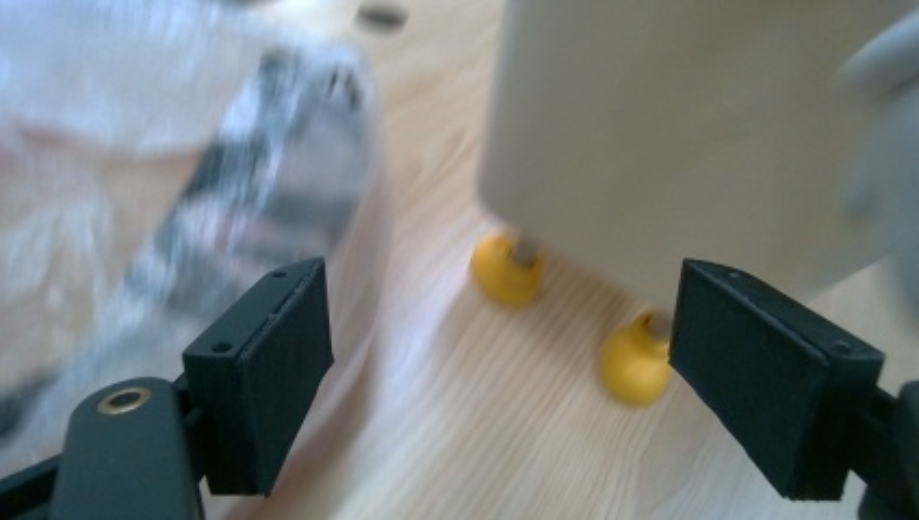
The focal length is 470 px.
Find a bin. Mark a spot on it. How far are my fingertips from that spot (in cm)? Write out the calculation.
Where the fingertips would meet: at (502, 287), depth ≈ 11.2 cm
Bin: at (694, 131), depth ≈ 14.4 cm
Ahead = object depth - fingertip depth = 14.4 - 11.2 = 3.2 cm
Right of the fingertips ≈ 6.3 cm
Down from the fingertips ≈ -4.6 cm
Distance = sqrt(ahead^2 + right^2 + down^2) = sqrt(3.2^2 + 6.3^2 + (-4.6)^2) = 8.4 cm
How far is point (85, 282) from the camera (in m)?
0.236
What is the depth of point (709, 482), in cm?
22.2
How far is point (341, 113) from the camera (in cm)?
17.2
